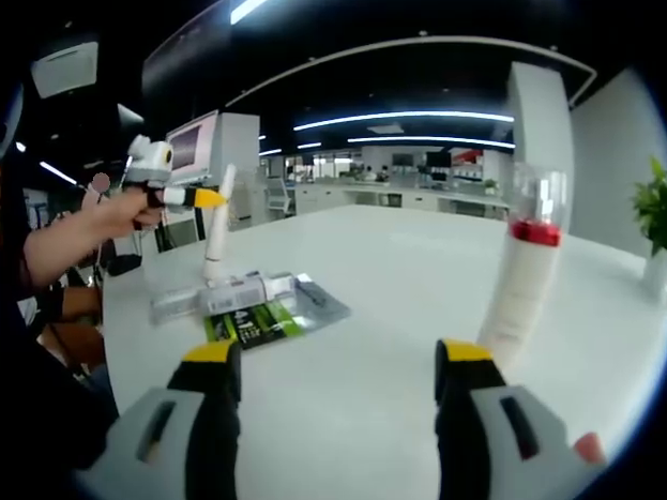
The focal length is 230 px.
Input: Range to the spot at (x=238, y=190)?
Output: About 3.914 m.
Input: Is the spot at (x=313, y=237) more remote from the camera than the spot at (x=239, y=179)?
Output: No.
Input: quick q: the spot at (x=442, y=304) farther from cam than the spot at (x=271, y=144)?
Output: No.
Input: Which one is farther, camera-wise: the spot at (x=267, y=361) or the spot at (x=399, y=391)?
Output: The spot at (x=267, y=361).
